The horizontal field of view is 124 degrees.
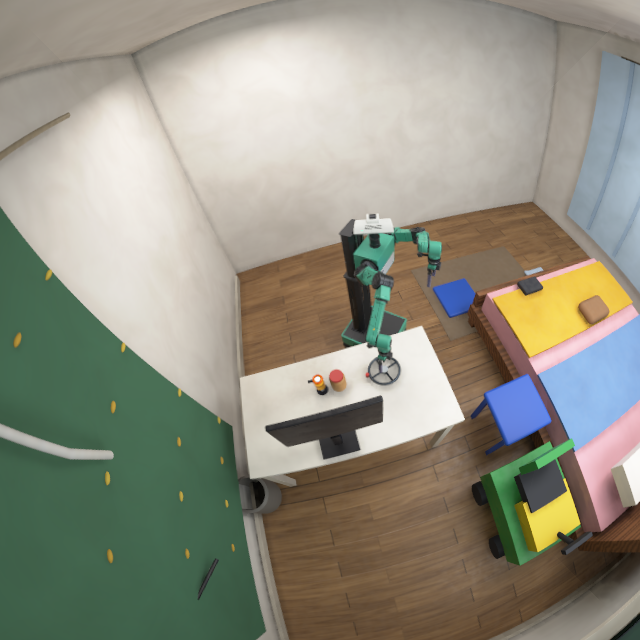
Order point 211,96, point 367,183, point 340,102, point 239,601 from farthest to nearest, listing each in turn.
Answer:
point 367,183 → point 340,102 → point 211,96 → point 239,601

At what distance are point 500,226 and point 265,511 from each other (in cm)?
406.0

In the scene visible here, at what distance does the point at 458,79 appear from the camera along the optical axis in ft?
6.84

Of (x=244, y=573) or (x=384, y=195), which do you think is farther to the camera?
(x=384, y=195)

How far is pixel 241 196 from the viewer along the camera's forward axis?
2810 millimetres

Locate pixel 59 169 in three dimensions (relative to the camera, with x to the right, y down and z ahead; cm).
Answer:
(-114.4, -66.1, 81.9)

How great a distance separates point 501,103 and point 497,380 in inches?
119.78

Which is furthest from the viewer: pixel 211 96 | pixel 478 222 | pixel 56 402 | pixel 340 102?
pixel 478 222

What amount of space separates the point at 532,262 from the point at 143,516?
157.45 inches

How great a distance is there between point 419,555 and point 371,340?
161.4cm

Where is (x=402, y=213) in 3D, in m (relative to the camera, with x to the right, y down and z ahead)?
(1.013, -1.307, 3.380)

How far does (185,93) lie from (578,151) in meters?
4.35

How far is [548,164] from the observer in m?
2.83

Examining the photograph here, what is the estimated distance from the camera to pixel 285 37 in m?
1.66

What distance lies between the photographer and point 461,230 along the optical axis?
3322 millimetres

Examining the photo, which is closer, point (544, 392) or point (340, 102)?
point (544, 392)

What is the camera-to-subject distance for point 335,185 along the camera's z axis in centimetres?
293.9

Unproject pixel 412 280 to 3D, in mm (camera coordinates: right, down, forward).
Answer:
(970, -414, 2985)

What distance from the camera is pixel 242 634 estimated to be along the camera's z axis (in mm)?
851

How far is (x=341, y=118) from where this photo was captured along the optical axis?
2.36 m

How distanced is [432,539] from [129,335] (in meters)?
2.28

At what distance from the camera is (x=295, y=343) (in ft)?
9.18

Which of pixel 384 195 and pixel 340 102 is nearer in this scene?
pixel 340 102
